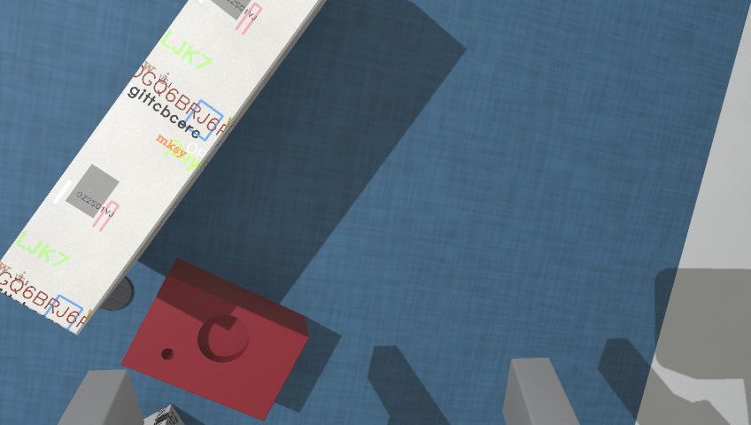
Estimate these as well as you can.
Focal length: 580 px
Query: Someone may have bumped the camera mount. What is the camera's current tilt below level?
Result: 75 deg
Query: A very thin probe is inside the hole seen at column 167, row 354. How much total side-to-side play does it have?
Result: 6 mm
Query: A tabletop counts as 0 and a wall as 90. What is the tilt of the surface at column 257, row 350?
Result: 0 deg
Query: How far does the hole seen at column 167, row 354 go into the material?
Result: 6 mm
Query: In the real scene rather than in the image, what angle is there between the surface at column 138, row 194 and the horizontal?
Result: 0 deg
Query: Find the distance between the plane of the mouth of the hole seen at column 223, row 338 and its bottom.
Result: 7 mm
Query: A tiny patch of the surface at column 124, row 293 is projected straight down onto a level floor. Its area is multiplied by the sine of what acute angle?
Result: 90 deg
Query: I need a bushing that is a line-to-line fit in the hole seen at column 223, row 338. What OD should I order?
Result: 23 mm
